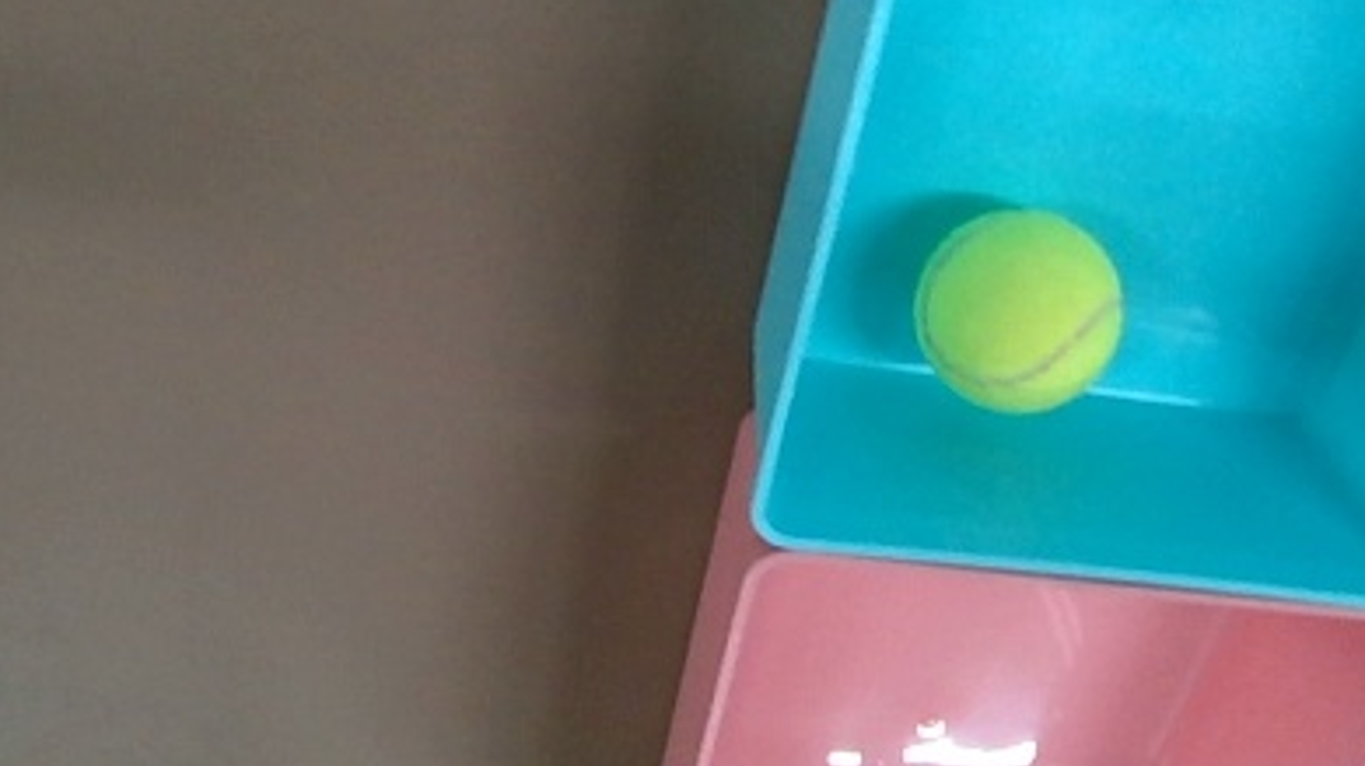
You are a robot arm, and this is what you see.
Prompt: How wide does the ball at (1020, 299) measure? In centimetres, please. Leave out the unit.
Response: 6.4

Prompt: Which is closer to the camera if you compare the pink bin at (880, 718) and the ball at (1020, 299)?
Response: ball

